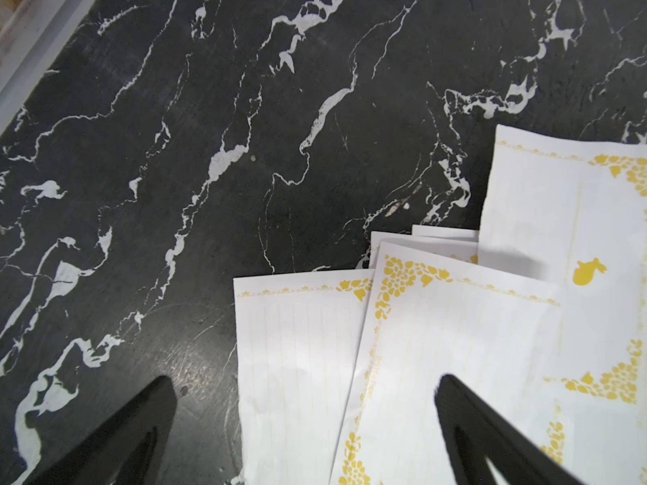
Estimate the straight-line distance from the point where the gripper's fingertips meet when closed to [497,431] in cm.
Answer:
5.5

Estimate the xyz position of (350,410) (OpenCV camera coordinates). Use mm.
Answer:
(15, 92, 161)

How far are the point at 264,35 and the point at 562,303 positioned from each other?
0.230 meters

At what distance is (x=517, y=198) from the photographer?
16.9 centimetres

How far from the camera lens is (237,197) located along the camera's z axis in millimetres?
157

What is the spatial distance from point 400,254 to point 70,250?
0.615ft

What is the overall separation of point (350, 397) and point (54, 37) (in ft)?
0.851

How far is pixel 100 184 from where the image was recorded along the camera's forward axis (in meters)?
0.146

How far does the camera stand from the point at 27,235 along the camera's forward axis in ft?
0.462

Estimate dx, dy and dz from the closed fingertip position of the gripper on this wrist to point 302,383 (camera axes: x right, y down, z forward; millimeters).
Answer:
(-7, 29, 64)

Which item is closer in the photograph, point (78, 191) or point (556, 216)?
point (78, 191)

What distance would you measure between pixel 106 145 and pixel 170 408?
0.140m

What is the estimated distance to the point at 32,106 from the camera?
14.1 cm

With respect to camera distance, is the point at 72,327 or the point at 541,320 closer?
the point at 72,327

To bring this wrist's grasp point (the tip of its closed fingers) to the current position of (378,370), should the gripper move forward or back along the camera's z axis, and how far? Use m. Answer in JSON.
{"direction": "forward", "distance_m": 0.065}

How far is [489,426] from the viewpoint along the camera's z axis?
0.075m

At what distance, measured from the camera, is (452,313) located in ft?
0.541

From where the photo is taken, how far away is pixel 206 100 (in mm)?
155

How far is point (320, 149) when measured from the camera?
0.164 meters

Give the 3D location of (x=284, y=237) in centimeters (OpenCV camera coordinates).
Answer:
(-2.4, -0.3, 16.1)

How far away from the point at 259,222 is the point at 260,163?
33 mm

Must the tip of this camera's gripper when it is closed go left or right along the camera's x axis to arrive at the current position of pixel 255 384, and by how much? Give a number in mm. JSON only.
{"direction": "left", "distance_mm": 34}

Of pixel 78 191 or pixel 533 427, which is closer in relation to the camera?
pixel 78 191

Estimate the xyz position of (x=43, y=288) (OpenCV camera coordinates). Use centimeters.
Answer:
(-15.7, 2.4, 14.2)

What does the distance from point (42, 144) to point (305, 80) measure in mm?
155
